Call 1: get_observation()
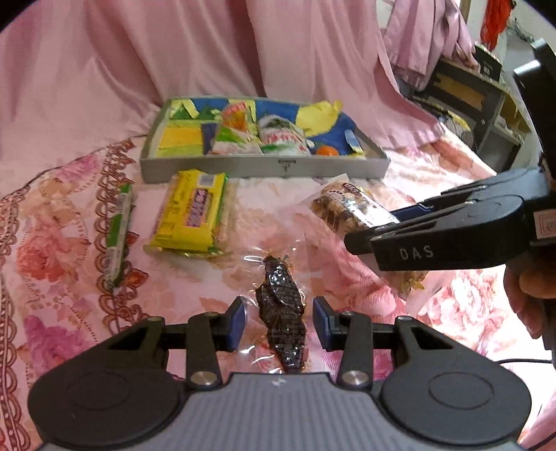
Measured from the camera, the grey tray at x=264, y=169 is 0.32 meters away.
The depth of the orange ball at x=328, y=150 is 0.36 meters.
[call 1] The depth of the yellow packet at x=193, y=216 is 0.22 meters.
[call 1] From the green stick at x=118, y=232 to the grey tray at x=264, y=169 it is 0.19 meters.
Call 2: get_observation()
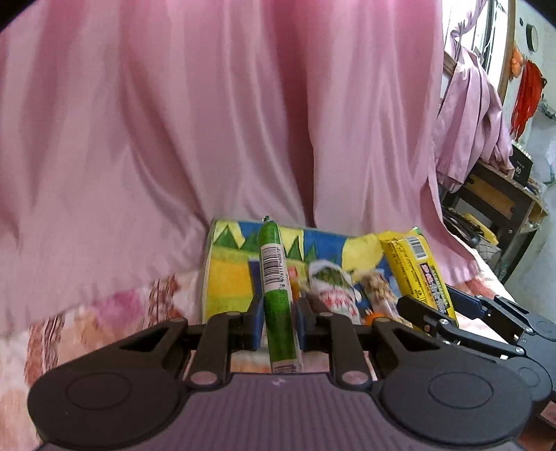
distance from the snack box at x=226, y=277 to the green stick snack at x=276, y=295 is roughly 0.27 meters
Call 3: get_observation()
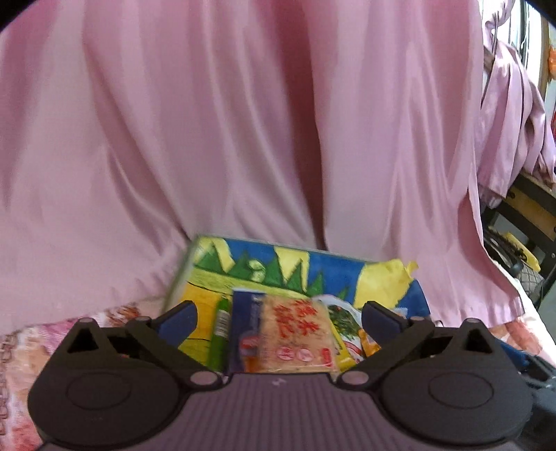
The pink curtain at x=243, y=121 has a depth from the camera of 0.32 meters.
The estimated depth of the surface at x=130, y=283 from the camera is 0.30 meters.
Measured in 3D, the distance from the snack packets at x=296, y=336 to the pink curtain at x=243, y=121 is 0.28 meters.
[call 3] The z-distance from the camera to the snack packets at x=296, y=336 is 0.24 meters.
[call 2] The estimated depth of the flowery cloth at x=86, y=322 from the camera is 0.25 meters.
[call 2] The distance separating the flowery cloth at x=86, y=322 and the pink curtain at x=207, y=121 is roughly 0.34 meters.
